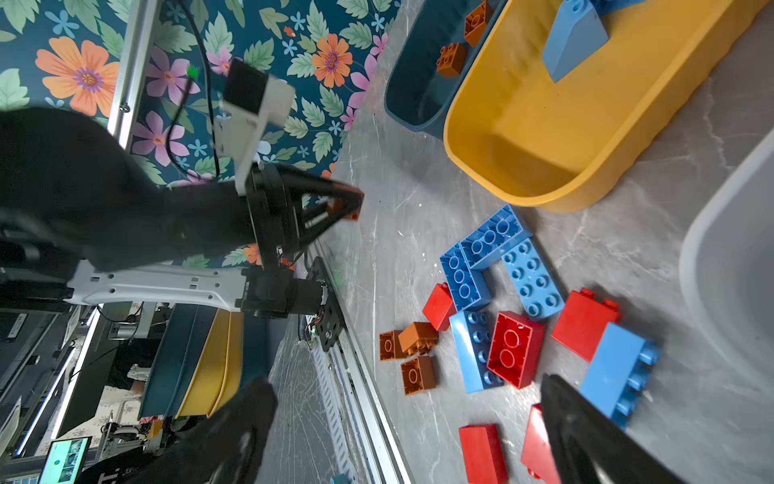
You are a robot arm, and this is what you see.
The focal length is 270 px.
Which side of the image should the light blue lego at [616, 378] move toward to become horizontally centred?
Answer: left
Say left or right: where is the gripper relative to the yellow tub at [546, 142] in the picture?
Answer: left
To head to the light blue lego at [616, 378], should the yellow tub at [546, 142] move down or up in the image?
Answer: down
